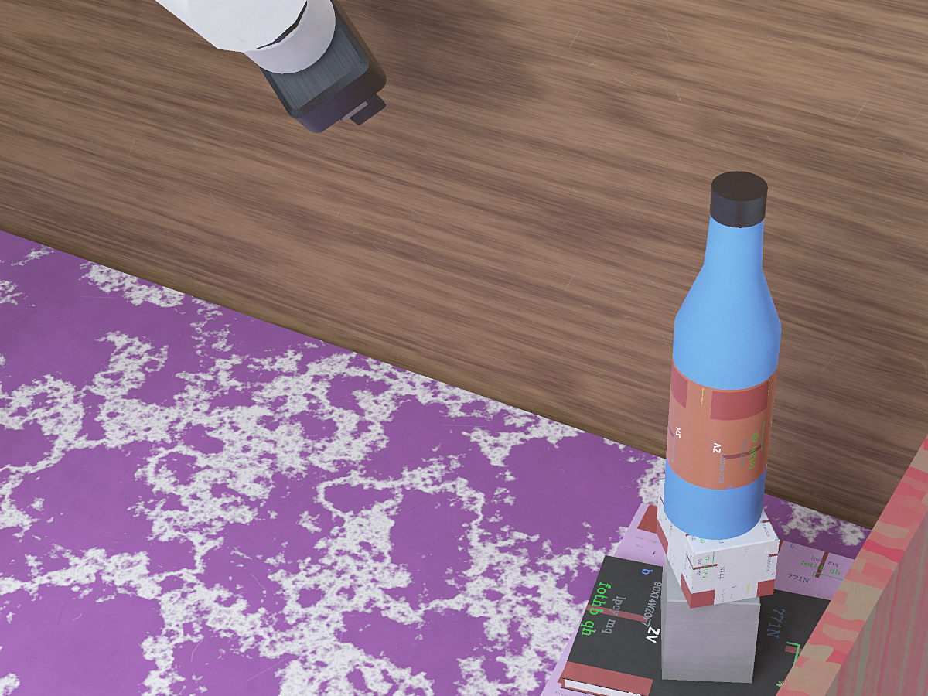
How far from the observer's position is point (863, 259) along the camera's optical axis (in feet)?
4.053

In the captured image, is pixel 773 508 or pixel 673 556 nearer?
pixel 673 556

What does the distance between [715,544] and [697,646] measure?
0.284ft

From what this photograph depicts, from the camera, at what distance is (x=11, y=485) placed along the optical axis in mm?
1401

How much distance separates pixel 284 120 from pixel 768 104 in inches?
15.59

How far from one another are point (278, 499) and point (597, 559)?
0.774 ft

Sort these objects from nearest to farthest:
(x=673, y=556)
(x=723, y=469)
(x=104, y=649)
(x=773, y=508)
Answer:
1. (x=723, y=469)
2. (x=673, y=556)
3. (x=104, y=649)
4. (x=773, y=508)

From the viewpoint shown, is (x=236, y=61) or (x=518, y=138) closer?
(x=518, y=138)

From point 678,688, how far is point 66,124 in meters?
0.701

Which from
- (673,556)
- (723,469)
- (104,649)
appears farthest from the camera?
(104,649)

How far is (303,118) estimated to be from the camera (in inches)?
45.26

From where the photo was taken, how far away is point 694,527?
1.141 m

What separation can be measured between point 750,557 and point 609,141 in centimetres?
30.8

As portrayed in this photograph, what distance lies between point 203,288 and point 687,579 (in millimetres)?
584

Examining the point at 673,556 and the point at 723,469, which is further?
the point at 673,556

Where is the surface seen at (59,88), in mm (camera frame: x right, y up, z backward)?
(-325, 209, -1539)

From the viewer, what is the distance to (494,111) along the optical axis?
1324 millimetres

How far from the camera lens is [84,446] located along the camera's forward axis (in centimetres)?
143.4

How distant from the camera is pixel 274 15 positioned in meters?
1.030

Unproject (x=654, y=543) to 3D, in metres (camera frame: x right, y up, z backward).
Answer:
(0.132, -0.135, -1.327)

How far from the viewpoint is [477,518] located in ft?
4.475

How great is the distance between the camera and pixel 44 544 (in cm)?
135.0

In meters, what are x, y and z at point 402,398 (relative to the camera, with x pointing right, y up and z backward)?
(-0.047, -0.039, -1.473)
